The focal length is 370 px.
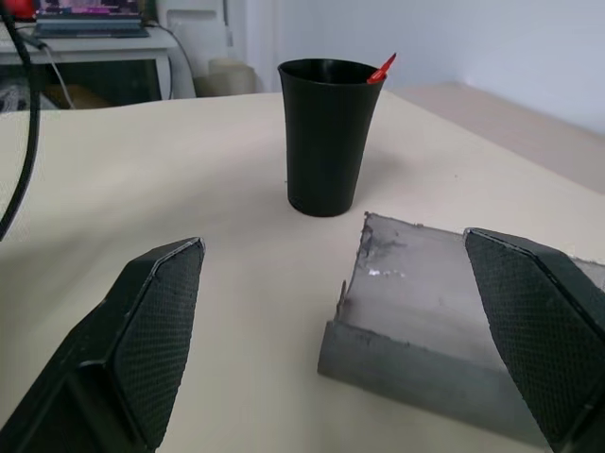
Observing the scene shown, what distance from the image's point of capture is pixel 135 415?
61 millimetres

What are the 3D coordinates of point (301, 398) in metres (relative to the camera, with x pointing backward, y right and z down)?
(-0.185, 0.001, 0.087)

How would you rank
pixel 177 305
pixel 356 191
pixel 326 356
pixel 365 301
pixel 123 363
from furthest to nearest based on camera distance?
pixel 356 191 > pixel 365 301 > pixel 326 356 > pixel 177 305 > pixel 123 363

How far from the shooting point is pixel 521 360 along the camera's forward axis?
76 mm

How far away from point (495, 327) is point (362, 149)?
0.23m

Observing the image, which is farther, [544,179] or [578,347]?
[544,179]

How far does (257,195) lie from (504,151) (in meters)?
0.32

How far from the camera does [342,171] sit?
29.9cm

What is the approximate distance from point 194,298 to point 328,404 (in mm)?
121

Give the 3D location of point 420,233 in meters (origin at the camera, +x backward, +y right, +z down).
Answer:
(-0.249, 0.081, 0.005)

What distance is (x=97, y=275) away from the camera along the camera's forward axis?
9.91 inches

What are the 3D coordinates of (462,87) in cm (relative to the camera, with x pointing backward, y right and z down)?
(-72.1, 31.9, -26.8)

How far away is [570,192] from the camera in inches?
14.95

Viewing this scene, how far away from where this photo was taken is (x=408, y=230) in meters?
0.25

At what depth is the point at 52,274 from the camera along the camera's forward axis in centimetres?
25.0

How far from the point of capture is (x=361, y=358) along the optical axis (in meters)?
0.18

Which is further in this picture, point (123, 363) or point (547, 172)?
point (547, 172)

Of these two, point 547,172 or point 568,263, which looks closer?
point 568,263

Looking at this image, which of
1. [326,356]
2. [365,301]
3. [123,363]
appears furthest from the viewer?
[365,301]

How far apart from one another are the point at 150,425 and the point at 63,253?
0.808 ft

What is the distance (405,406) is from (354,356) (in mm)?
36

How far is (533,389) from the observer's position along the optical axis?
0.07 metres

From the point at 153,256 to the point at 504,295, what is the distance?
7.7cm
